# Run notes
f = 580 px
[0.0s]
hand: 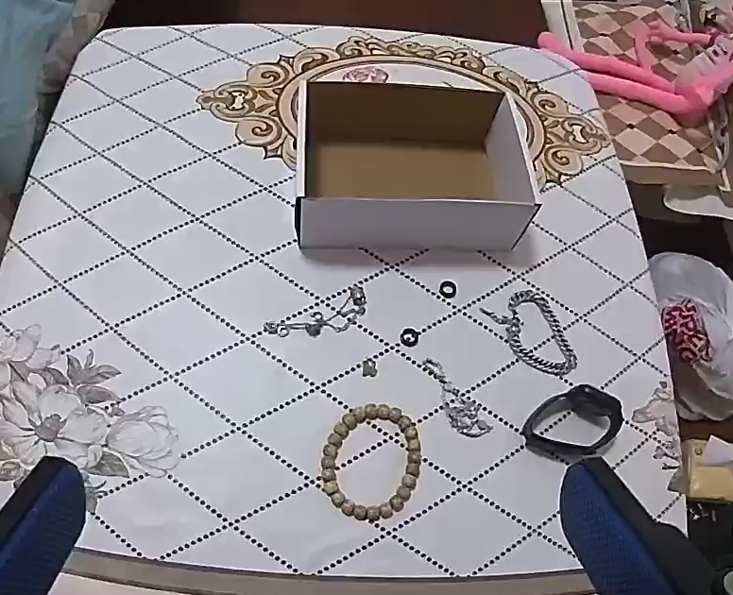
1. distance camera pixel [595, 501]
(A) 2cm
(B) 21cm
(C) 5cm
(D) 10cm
(D) 10cm
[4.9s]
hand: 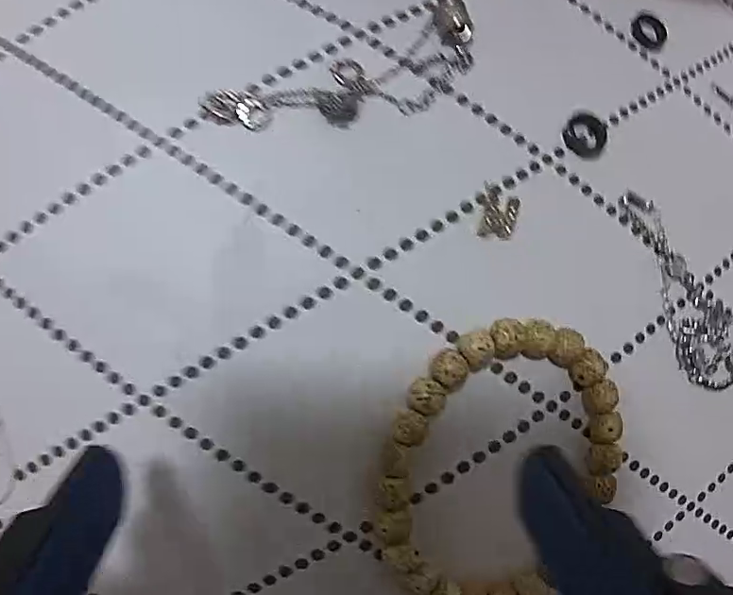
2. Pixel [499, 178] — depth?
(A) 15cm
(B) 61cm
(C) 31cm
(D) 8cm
(A) 15cm
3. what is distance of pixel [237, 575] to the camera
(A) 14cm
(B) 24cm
(A) 14cm
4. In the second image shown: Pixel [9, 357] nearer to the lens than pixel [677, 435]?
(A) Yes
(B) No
(A) Yes
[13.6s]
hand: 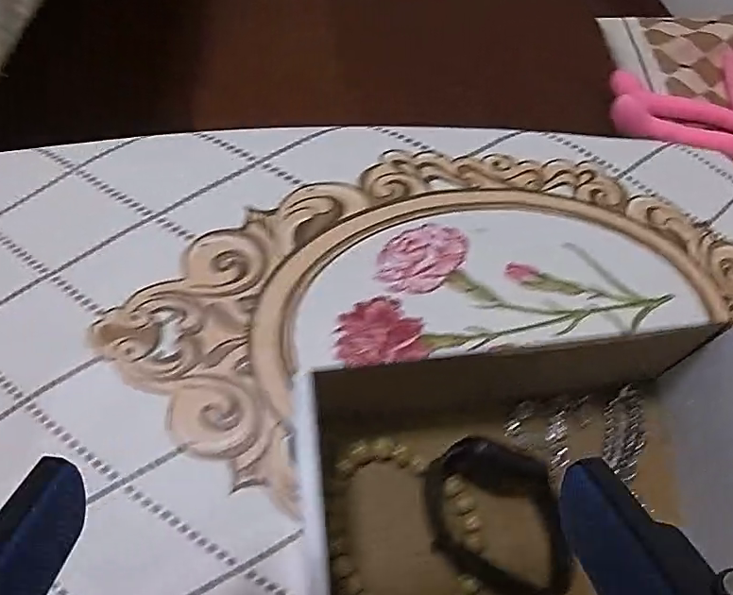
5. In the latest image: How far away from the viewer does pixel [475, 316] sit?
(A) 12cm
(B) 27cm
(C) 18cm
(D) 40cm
(B) 27cm
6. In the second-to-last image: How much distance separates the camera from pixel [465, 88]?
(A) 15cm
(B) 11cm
(A) 15cm
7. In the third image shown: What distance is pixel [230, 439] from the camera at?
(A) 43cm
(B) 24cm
(B) 24cm
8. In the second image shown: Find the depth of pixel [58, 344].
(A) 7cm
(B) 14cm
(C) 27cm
(B) 14cm
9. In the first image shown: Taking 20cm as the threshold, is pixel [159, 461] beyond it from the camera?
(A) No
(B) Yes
(B) Yes
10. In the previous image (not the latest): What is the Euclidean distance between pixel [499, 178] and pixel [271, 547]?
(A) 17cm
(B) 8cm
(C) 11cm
(C) 11cm
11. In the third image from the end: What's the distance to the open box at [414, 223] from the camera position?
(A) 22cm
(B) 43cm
(B) 43cm
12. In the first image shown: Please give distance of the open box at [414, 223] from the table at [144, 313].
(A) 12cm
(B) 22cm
(B) 22cm
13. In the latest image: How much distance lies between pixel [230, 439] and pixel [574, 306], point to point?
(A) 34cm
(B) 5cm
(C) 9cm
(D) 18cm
(D) 18cm
